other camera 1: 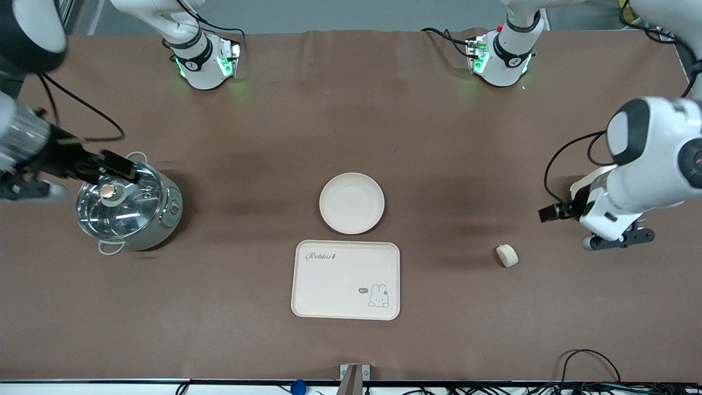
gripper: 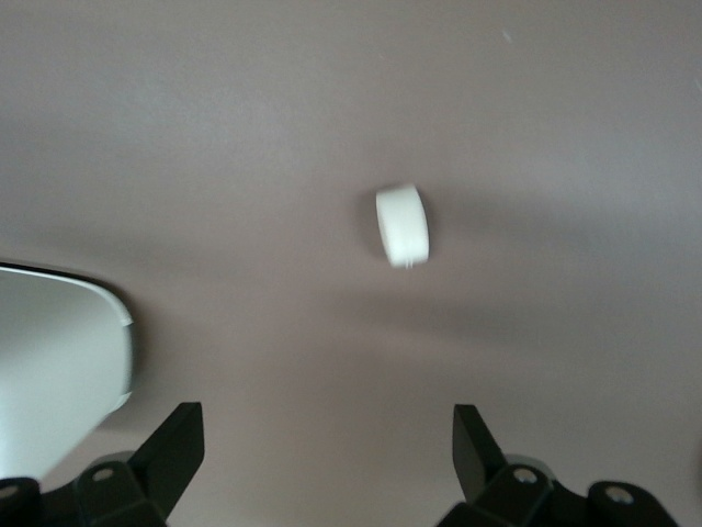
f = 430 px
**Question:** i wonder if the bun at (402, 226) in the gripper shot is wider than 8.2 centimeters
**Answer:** No.

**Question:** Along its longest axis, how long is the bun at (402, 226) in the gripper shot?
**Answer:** Roughly 6.8 centimeters at its longest.

